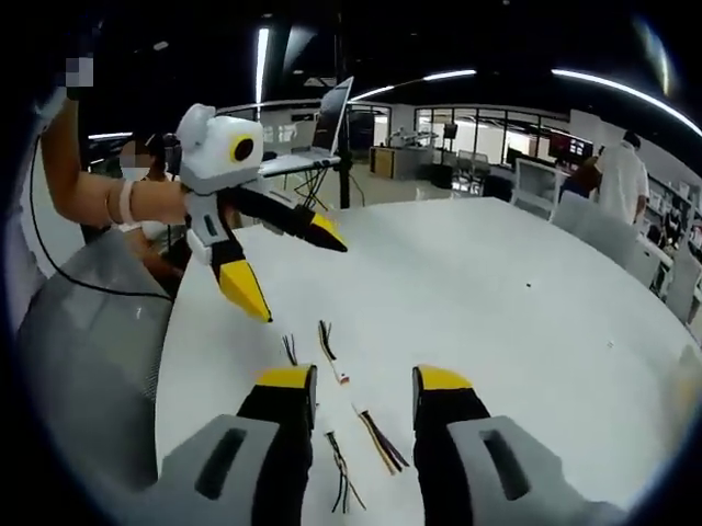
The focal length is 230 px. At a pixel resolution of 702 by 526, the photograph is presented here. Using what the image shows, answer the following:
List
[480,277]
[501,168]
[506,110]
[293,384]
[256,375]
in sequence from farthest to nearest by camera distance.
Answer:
[506,110], [501,168], [480,277], [256,375], [293,384]

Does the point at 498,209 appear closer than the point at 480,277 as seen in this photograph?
No

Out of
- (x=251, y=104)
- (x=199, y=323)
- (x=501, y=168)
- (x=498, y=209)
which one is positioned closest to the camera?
(x=199, y=323)

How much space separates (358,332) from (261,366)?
12.1 centimetres

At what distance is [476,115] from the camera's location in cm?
415.8

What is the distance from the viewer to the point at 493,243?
1.628 ft

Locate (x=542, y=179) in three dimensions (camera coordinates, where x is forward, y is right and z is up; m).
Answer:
(1.397, 1.567, 0.753)

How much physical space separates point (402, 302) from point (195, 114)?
0.33 meters

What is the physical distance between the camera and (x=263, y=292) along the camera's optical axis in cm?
33.5

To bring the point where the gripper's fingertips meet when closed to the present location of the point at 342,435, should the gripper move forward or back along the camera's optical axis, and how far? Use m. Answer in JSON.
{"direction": "forward", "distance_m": 0.035}

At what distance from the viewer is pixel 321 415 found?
17.9cm

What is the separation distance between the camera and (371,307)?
312 mm

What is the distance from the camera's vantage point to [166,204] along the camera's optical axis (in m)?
0.17

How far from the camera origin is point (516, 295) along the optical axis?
32.7 cm

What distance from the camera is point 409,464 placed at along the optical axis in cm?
13.7

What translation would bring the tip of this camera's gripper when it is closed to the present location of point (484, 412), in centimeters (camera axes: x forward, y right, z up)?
(-6.6, 3.4, 0.3)

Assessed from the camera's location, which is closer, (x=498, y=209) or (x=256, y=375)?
(x=256, y=375)

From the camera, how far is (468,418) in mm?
61

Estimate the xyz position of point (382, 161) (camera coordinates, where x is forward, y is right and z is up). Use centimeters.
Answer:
(474.6, 54.1, 235.1)

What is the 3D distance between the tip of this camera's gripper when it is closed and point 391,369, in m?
0.11

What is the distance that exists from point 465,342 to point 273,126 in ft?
20.52

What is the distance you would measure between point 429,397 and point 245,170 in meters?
0.23

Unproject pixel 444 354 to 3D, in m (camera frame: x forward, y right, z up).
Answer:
(0.239, 0.099, -0.100)

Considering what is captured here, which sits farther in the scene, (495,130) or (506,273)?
(495,130)

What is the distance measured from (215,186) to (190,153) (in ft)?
0.14

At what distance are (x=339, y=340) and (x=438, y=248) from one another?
30.6cm

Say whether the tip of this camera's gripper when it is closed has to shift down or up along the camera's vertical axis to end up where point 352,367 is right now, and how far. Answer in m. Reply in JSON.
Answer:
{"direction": "down", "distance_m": 0.050}
